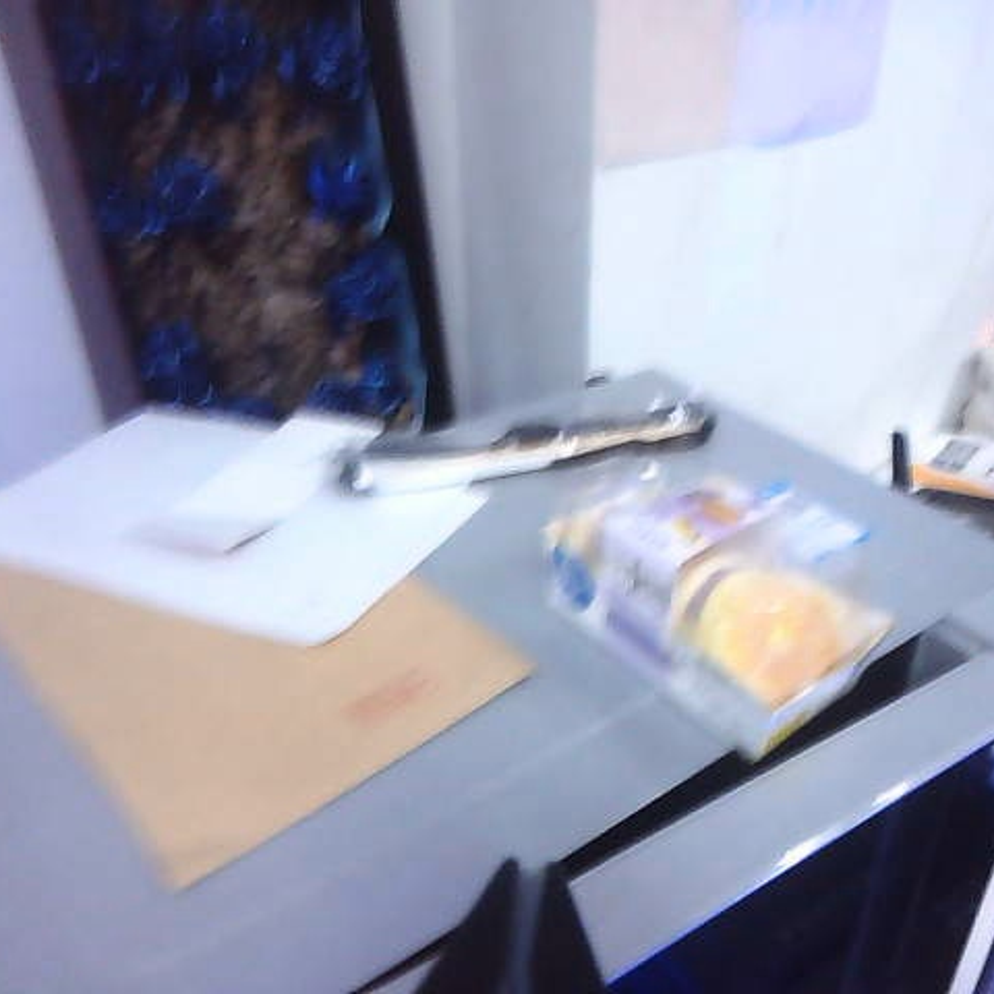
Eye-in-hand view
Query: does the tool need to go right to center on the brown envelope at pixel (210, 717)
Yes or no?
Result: No.
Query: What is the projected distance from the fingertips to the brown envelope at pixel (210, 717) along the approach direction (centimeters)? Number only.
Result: 19.8
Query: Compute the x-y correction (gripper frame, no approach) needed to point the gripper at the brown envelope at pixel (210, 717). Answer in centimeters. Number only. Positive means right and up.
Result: (-14.4, -15.9)
